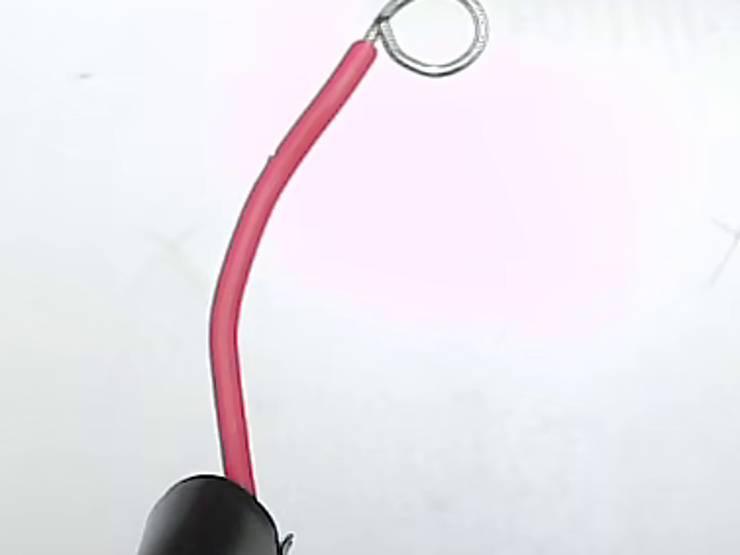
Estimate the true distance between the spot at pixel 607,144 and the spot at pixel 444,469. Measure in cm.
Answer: 7.4 centimeters
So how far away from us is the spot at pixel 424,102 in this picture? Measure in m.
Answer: 0.264 meters
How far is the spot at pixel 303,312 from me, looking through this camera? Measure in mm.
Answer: 246 millimeters
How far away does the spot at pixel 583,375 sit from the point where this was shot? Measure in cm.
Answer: 24.3 centimeters
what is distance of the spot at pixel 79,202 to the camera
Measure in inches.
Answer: 9.9 inches
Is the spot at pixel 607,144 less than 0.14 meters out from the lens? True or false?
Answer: False
